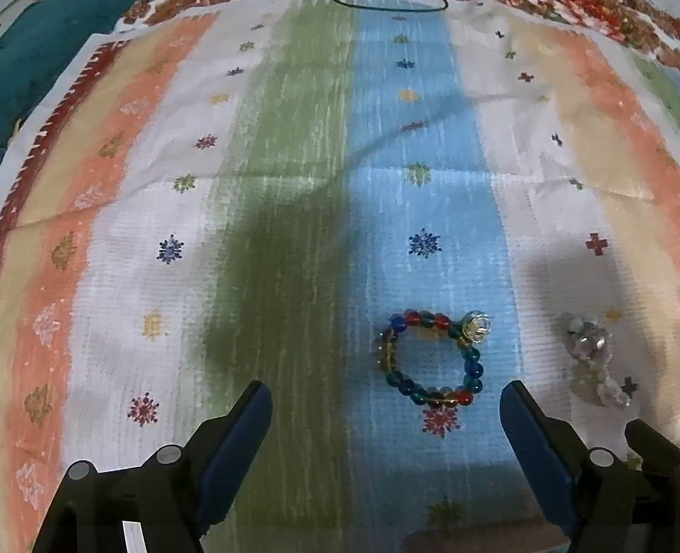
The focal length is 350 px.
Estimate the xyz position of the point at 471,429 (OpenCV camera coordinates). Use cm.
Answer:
(7.5, 8.9, 17.9)

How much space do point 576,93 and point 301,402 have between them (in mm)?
445

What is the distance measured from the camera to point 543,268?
0.216 meters

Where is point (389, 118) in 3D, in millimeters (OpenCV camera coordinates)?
(40, -141, 286)

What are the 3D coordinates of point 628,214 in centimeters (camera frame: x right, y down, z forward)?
(25.5, -6.1, 23.1)

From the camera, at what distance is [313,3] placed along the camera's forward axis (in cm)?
41.3

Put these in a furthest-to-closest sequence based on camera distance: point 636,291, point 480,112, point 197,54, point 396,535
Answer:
1. point 197,54
2. point 480,112
3. point 636,291
4. point 396,535

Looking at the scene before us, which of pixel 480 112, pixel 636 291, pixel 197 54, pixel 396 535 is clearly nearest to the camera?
pixel 396 535

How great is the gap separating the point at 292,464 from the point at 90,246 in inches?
9.53

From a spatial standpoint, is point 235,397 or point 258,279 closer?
point 235,397

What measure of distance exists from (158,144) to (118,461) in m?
0.275

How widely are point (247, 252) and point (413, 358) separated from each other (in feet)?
0.428

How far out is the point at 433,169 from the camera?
0.256m

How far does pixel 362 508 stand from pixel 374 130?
27.9 cm

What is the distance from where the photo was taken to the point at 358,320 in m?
0.211

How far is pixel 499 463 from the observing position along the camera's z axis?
16.8 centimetres

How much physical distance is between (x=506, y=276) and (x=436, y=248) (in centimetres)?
5.3

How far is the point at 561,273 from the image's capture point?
213 millimetres

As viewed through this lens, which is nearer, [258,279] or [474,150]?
[258,279]

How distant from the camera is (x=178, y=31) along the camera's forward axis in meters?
0.411

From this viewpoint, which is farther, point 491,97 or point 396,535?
point 491,97

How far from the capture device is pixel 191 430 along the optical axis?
182mm

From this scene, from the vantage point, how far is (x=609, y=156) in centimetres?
26.2
